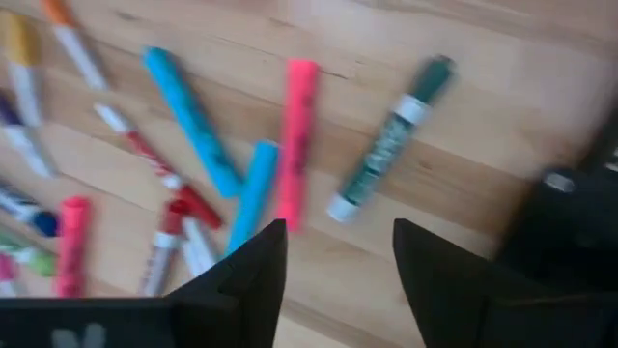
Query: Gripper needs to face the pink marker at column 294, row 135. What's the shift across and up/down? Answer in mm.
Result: left 22 / up 6
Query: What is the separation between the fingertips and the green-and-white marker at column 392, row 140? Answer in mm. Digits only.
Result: 104
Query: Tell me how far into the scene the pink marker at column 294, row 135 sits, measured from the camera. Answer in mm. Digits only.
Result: 216
